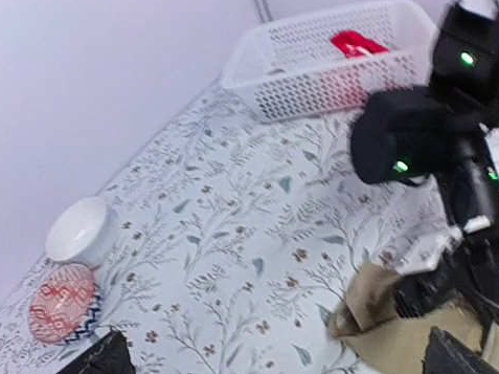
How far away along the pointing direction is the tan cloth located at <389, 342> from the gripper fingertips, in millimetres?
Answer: ~131 mm
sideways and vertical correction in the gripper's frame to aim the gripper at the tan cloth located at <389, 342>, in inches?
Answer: right: 4.0 in / down: 6.7 in
